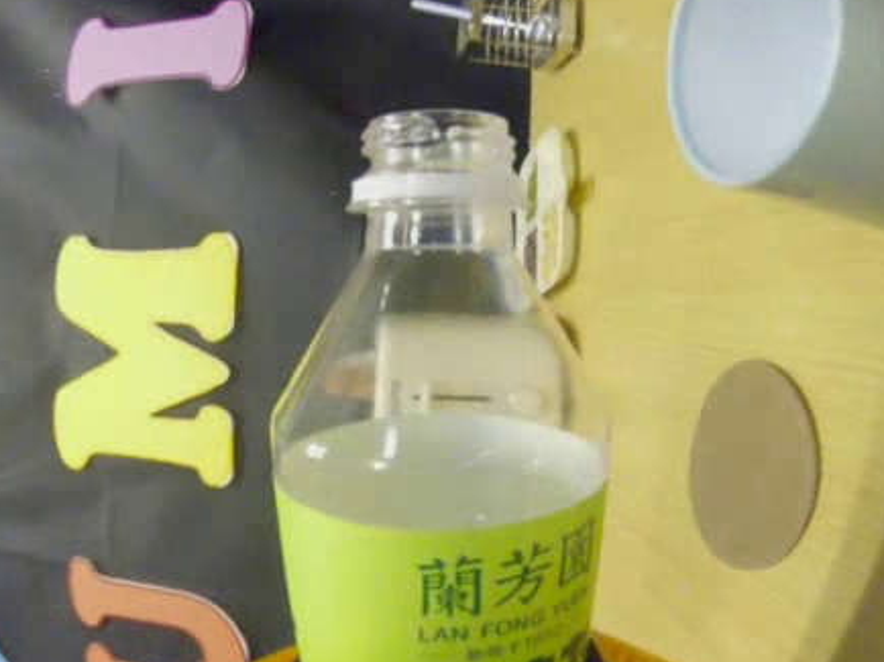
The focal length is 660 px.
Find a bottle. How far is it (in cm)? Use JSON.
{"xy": [438, 424], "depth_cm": 10.1}
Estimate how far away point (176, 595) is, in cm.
84.0
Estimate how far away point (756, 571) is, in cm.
26.3
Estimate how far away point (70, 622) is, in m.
0.850
